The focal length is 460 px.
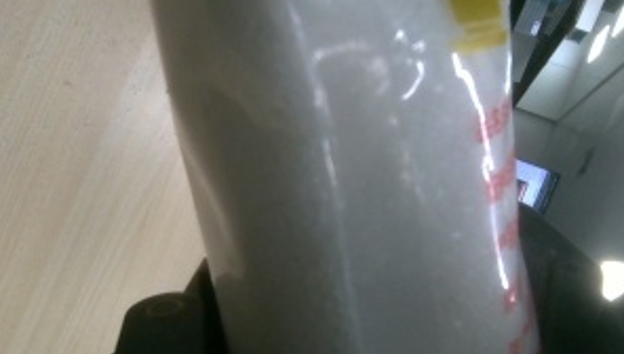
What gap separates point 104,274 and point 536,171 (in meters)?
4.28

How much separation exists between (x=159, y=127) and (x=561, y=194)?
434.0 cm

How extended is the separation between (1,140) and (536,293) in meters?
0.19

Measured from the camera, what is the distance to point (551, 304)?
7.1 cm

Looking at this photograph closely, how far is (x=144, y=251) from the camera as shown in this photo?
0.31 metres

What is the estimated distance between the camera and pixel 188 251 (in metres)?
0.37

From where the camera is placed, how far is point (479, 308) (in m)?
0.06

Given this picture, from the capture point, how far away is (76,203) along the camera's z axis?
0.767 feet

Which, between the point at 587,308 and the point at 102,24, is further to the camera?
the point at 102,24

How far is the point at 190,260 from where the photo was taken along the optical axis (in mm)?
386

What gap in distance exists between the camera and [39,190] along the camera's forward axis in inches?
8.22

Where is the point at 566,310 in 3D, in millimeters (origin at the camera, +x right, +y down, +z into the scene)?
(40, 21, 69)

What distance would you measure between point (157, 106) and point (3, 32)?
9.9cm

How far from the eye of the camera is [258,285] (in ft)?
0.20

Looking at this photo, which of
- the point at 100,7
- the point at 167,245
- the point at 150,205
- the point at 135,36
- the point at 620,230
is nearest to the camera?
the point at 100,7

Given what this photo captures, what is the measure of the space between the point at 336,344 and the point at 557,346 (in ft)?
0.13

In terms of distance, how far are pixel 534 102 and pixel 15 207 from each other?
4.37 m

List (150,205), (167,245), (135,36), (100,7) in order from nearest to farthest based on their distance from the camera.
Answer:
(100,7), (135,36), (150,205), (167,245)

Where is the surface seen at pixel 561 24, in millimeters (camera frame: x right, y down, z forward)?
(2056, -1258, 3704)

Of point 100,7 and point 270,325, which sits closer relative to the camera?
point 270,325

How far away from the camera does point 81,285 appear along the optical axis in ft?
0.86

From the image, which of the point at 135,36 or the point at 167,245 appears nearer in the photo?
the point at 135,36

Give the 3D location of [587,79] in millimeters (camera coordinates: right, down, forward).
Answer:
(2389, -852, 3877)
